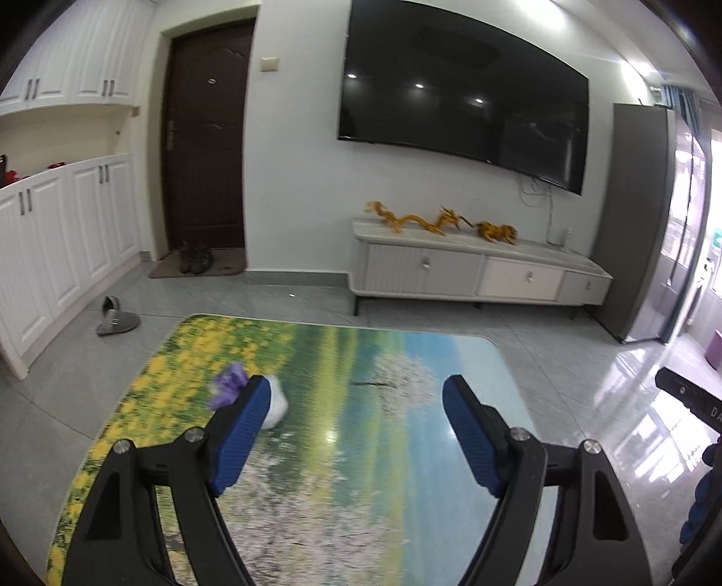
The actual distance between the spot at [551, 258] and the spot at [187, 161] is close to 2.62 m.
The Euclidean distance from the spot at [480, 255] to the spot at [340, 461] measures 1.21 m.
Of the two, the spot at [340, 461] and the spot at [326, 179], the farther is the spot at [326, 179].
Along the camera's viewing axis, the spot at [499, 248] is 1.26 m out.
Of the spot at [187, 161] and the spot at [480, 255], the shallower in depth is the spot at [480, 255].
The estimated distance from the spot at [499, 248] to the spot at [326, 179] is 0.94 m.
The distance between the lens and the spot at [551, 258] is 1.28 m.
